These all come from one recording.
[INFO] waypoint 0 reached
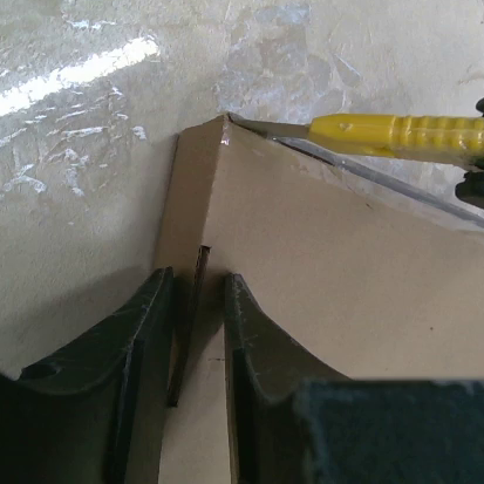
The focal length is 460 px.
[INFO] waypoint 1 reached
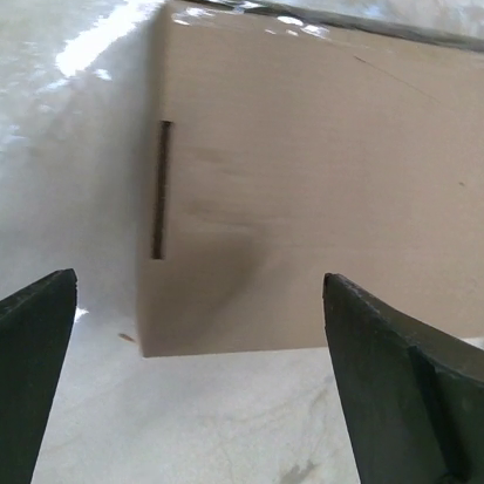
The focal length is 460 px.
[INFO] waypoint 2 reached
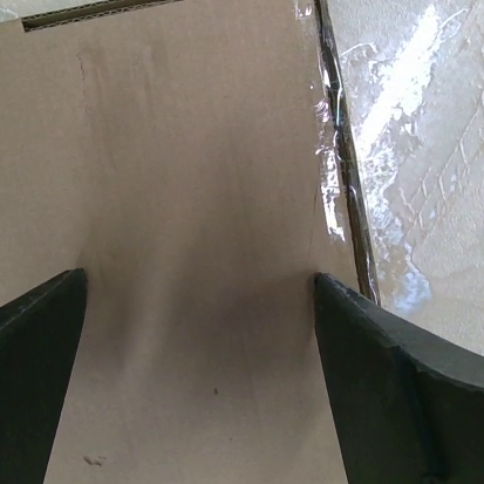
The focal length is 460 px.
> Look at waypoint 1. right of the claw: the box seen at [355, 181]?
Yes
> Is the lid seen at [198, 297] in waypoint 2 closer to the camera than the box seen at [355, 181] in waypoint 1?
Yes
